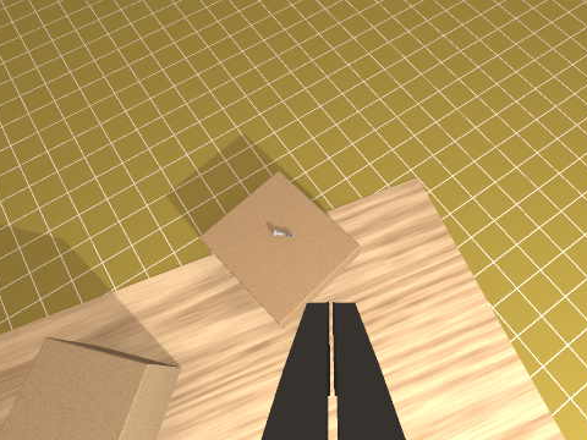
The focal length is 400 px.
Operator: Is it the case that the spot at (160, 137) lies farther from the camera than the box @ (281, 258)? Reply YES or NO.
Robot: YES
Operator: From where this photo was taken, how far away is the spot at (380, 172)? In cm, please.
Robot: 40.6 cm
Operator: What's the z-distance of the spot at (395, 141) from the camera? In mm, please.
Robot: 419 mm
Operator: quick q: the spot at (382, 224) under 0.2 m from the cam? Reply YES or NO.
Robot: NO
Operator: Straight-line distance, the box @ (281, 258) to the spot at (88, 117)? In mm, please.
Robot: 287 mm
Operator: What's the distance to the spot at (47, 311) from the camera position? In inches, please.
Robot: 15.0 in
